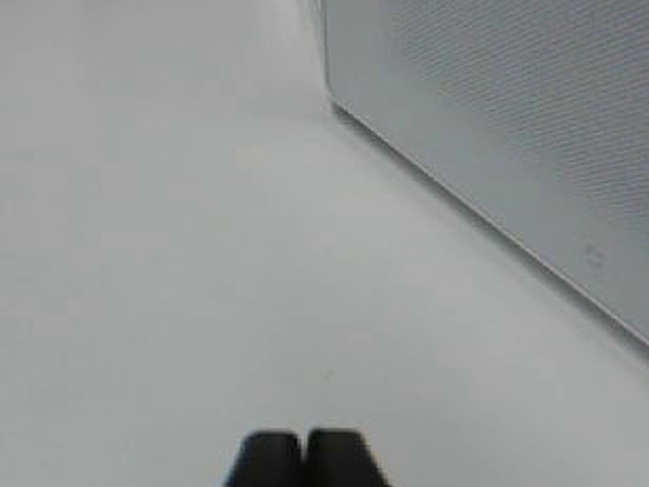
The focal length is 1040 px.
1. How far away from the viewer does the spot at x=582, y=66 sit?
14.8 in
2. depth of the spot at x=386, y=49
18.8 in
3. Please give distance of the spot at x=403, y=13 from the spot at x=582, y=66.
4.0 in
